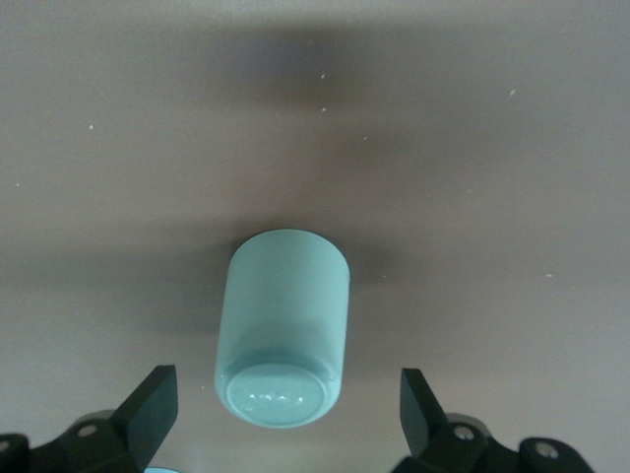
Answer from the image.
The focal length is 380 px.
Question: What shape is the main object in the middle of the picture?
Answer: A rounded cylinder

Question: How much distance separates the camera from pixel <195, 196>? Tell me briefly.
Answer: The depth is 8.2 inches.

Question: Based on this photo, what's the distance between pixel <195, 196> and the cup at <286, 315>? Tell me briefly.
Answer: About 3.4 inches, straight-line.

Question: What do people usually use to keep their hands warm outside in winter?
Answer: Gloves or mittens

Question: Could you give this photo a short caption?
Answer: A pale teal cup-like object rests on a plain greyish surface in front of a robot gripper.

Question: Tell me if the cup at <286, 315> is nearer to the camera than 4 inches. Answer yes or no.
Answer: No.

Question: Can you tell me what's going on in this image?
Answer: Two black gripper fingers reach in from the bottom corners toward a light teal, cup-like object on a pale surface dotted with small white specks.

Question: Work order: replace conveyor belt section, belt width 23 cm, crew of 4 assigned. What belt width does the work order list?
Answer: 23 cm

